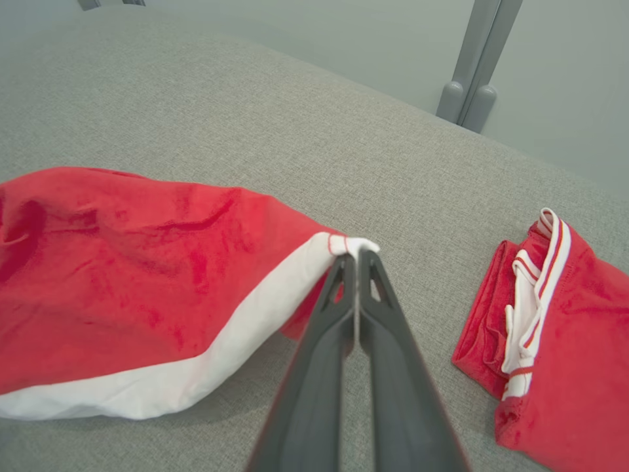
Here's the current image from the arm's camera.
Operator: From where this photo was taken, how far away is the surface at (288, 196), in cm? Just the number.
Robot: 28.3
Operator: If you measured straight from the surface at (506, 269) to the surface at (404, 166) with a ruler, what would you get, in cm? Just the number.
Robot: 13.1
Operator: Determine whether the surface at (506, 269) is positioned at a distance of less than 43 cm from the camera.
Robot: Yes
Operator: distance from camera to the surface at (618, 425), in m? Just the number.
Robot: 0.158
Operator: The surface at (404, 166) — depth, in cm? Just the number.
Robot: 30.1
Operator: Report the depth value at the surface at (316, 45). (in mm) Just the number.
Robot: 699
